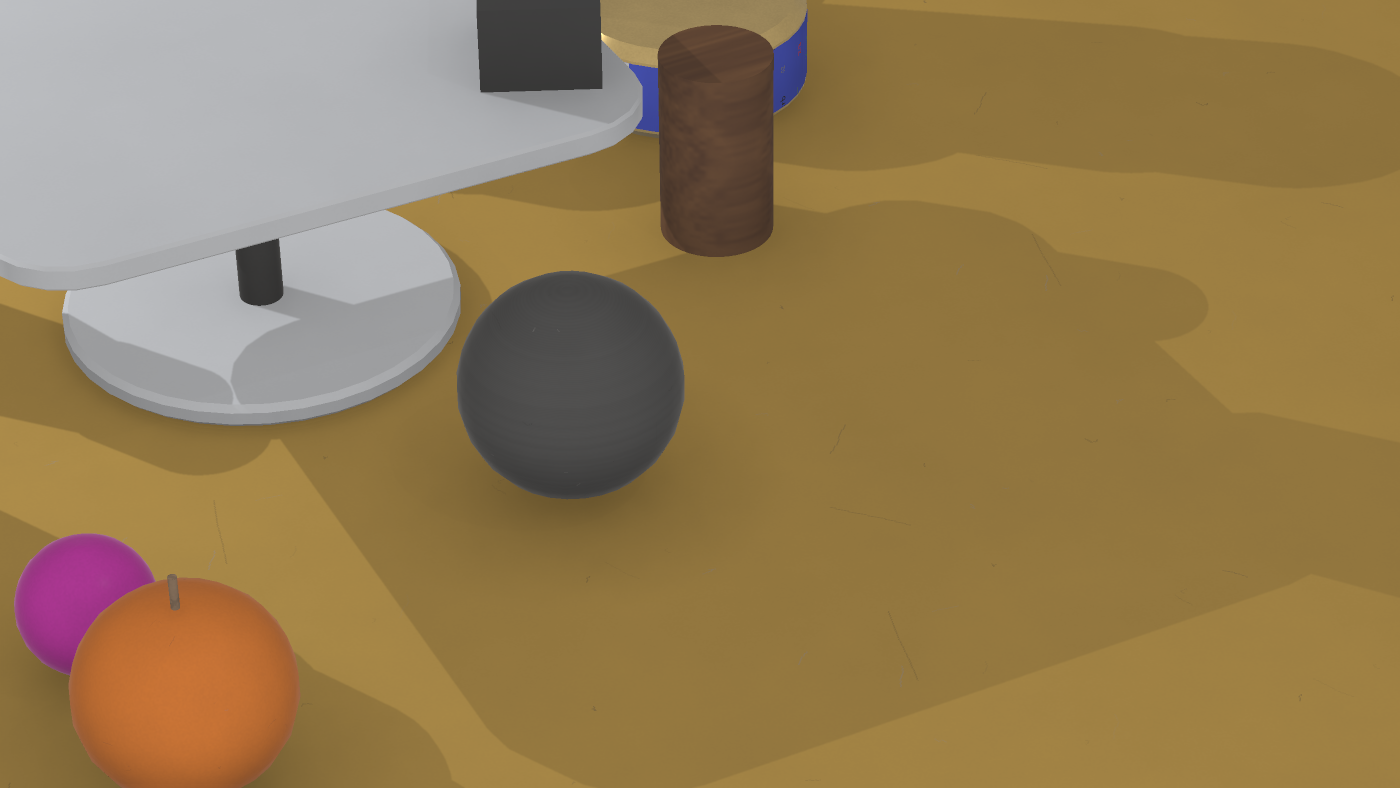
The cylinder located at column 716, row 140 or the ball located at column 73, row 592: which one is nearer the camera?
(1) the cylinder
(2) the ball
(2)

Is the distance from the camera to the spot at column 264, row 734 smaller than the distance from the camera to the spot at column 1077, row 334?
(1) Yes
(2) No
(1)

Find the distance between the ball located at column 73, row 592 and the block located at column 539, row 45.
(1) 10.4 cm
(2) 21.9 cm
(3) 2.3 cm
(4) 4.9 cm
(2)

Tell me how far it is between the spot at column 60, row 266 and the spot at column 595, row 6.
(1) 34.2 cm
(2) 9.2 cm
(3) 65.9 cm
(4) 17.8 cm
(4)

Estimate the true distance between the spot at column 1077, row 334 and the cylinder located at column 716, row 140.
(1) 6.0 cm
(2) 1.3 cm
(3) 2.8 cm
(4) 13.0 cm
(4)

What is the direct line distance between the spot at column 264, row 734 and the spot at column 351, row 333?
(1) 41.3 cm
(2) 6.1 cm
(3) 21.9 cm
(4) 11.6 cm
(3)

